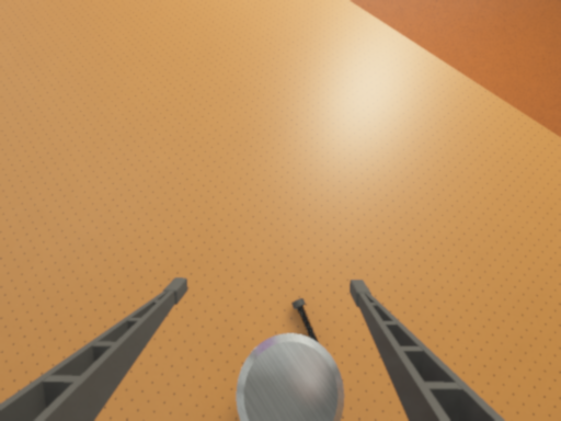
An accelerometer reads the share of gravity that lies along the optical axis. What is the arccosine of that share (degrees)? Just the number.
26
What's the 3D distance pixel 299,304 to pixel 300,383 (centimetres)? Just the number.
13
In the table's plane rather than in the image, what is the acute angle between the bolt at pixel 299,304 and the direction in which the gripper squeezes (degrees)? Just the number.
66
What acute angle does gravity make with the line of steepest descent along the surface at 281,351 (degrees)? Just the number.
90
